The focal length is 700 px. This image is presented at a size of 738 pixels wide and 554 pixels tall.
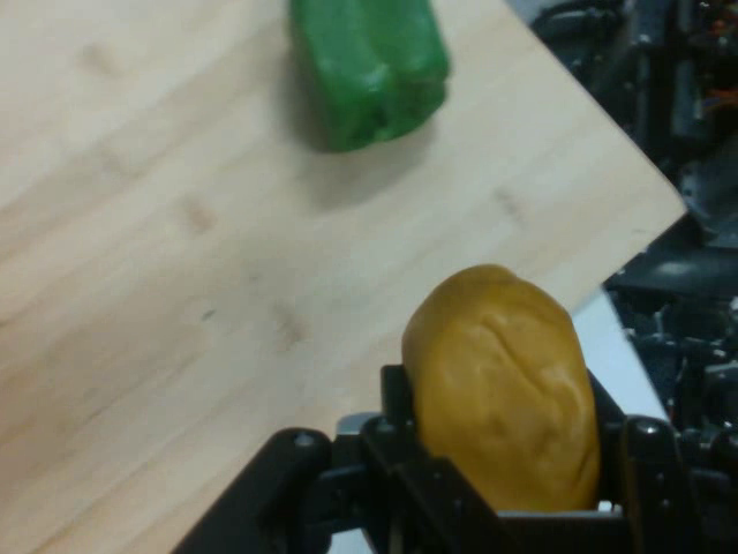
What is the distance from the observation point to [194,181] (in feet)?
1.154

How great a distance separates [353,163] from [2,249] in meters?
0.176

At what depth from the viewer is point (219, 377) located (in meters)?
0.331

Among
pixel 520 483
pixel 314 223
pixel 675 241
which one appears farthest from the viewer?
pixel 675 241

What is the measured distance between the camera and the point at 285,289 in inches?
13.43

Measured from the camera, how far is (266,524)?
110 millimetres

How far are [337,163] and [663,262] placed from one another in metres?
0.514

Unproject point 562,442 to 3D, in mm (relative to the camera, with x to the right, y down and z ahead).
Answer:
(39, 34, 142)

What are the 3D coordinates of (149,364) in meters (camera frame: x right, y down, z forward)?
(-0.104, 0.042, 0.331)

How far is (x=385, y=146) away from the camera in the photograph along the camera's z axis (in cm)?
35.9

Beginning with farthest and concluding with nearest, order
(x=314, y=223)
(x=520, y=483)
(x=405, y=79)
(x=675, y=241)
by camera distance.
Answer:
(x=675, y=241)
(x=314, y=223)
(x=405, y=79)
(x=520, y=483)

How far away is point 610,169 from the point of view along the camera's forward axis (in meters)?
0.360

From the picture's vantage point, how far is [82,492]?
1.044 feet

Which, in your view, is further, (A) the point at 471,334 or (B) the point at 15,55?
(B) the point at 15,55

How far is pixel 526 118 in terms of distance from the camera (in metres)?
0.364

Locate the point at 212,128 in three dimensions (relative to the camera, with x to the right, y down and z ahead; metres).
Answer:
(-0.080, -0.076, 0.358)

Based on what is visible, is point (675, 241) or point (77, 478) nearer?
point (77, 478)

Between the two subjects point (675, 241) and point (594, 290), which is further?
point (675, 241)

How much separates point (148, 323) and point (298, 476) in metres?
0.234

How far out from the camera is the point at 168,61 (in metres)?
0.366

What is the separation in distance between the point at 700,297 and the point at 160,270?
60.8 centimetres

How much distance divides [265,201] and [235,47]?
86mm

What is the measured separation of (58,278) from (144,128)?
0.086 m
